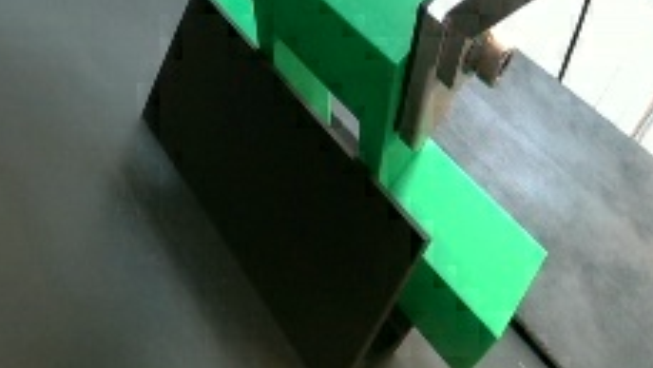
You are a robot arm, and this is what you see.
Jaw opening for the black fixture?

around 54 millimetres

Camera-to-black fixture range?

around 151 millimetres

